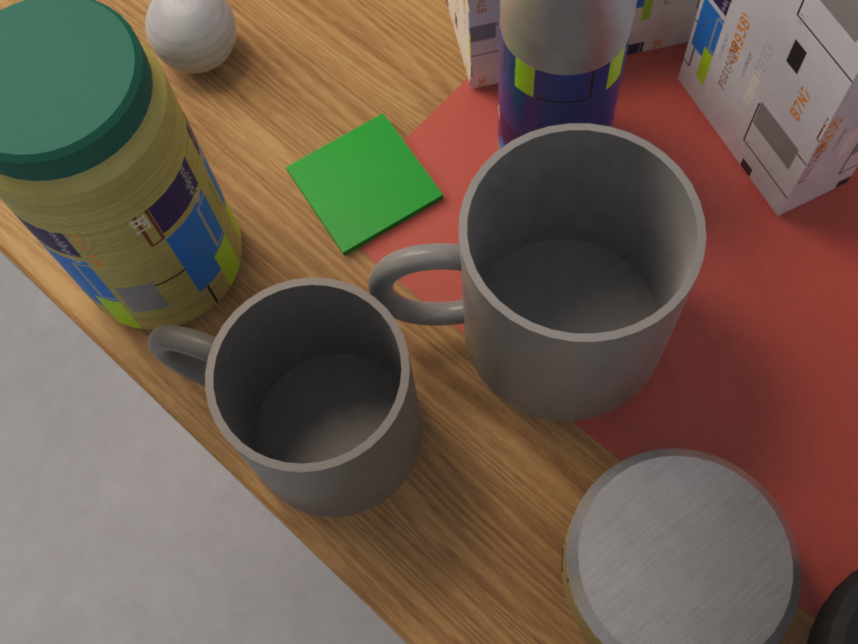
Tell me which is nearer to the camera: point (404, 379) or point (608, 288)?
point (404, 379)

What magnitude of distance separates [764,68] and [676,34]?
0.278ft

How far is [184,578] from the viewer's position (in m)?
1.155

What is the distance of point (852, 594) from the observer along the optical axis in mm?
361

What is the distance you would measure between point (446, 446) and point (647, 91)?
0.200 m

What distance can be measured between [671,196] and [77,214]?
0.214 meters

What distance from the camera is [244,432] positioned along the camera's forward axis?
1.316ft

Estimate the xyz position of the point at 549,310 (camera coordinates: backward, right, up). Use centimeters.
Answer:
(-44.0, 5.3, 0.5)

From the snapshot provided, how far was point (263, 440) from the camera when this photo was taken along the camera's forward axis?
16.71 inches

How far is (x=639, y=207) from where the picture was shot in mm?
402

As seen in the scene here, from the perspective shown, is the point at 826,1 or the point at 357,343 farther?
the point at 357,343

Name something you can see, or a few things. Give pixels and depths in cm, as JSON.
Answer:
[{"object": "ball", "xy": [191, 33], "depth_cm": 46.8}]

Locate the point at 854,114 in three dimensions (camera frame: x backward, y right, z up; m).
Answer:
(-0.390, 0.165, 0.081)

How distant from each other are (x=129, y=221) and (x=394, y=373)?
0.128 metres

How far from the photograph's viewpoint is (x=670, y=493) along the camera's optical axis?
1.231 ft

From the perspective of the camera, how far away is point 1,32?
0.340 metres

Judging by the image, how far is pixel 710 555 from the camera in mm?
366

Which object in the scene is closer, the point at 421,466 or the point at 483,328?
the point at 483,328
